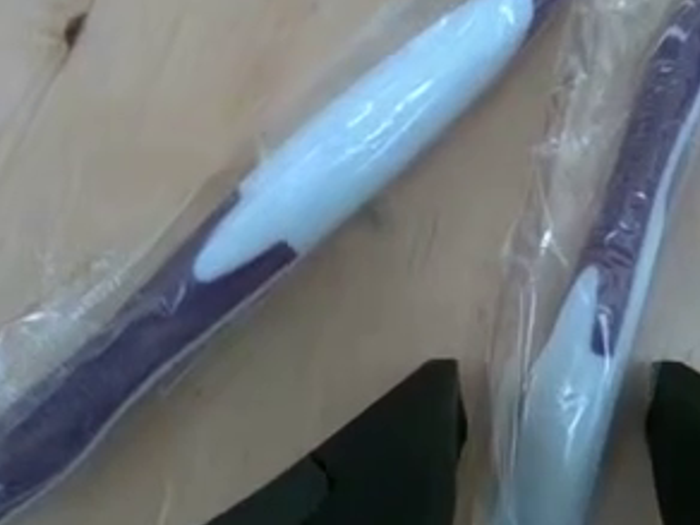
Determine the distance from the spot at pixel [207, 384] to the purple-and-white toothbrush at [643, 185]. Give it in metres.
0.060

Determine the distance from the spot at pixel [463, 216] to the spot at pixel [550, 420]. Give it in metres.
0.028

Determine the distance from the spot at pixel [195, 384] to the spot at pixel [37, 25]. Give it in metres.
0.053

